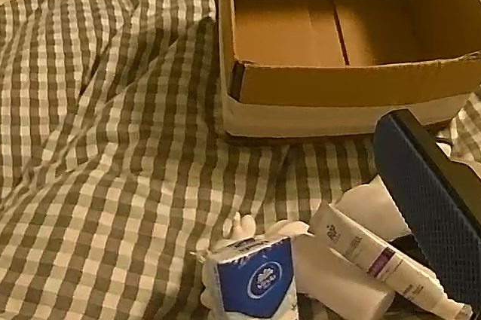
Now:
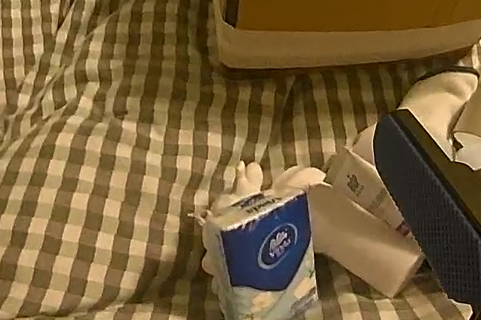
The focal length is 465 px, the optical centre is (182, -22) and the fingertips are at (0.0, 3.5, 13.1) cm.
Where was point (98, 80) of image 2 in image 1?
[117, 142]
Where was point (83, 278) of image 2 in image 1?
[98, 304]
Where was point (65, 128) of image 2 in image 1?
[88, 180]
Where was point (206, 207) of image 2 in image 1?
[206, 250]
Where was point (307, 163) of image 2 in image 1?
[296, 218]
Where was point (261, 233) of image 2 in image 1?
[250, 268]
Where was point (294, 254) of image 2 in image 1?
[278, 287]
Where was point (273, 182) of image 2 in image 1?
[264, 231]
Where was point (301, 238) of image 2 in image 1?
[284, 275]
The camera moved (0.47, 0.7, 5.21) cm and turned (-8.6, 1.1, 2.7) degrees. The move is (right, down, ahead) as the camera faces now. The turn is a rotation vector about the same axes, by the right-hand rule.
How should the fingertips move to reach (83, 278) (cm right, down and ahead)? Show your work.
In image 1: (98, 304)
Lens distortion: too large to triangulate
Estimated depth ≈ 19.8 cm
Right of the camera ≈ -5.1 cm
Down from the camera ≈ 15.3 cm
From the fingertips = (right, down, depth) - fingertips = (-5.1, 15.3, 19.8) - (0.0, 3.5, 13.1) = (-5.1, 11.8, 6.7) cm
Between the fingers? no
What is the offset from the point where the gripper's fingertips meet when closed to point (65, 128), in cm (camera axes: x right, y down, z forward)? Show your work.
In image 1: (88, 180)
Lens distortion: large, but it mostly cancels out here
With the camera's turn undone = (88, 180) rotated by (8.6, -1.1, -2.7) degrees = (91, 106)
Disparity in x = 91 - 65 = 26 px
Pixels from centre = 91 - 182 = -91 px
Depth = (focal length · move right - pixels from centre · move ahead) / disparity = (465 · 0.47 - (-91) · 5.21) / 26 = (218.55 - (-474.11)) / 26 = 692.66 / 26 = 26.6 cm
Right of the camera ≈ -7.1 cm
Down from the camera ≈ 9.1 cm
From the fingertips = (right, down, depth) - fingertips = (-7.1, 9.1, 26.6) - (0.0, 3.5, 13.1) = (-7.1, 5.6, 13.5) cm
Between the fingers? no
